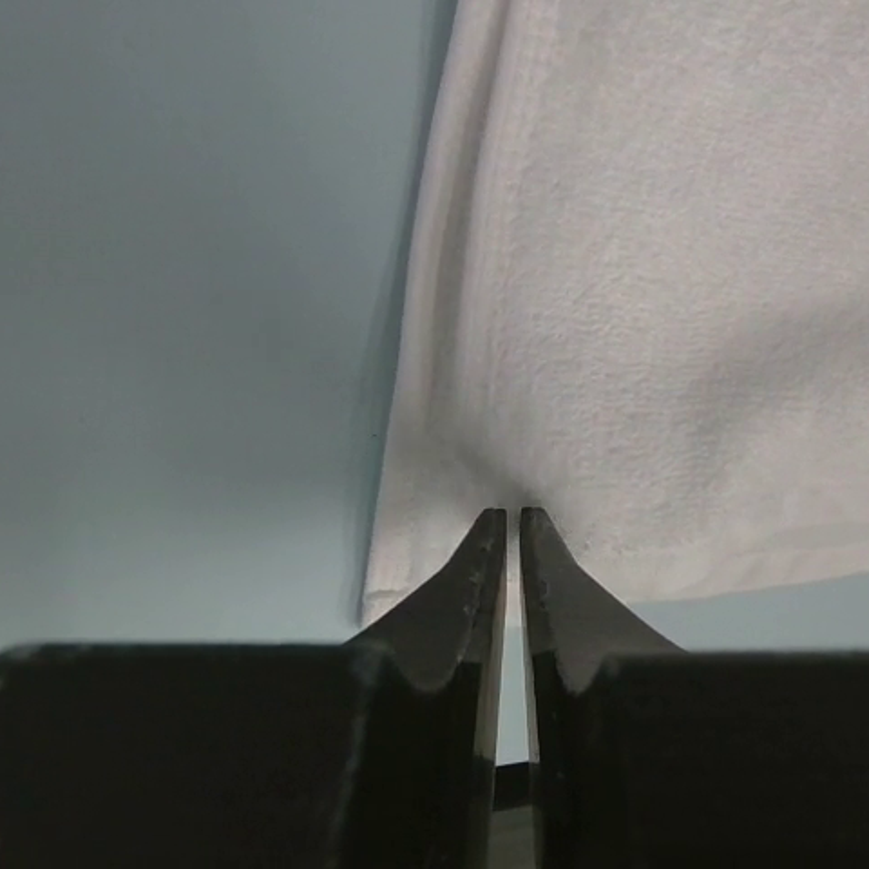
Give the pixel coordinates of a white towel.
(748, 326)
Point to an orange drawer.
No orange drawer in view.
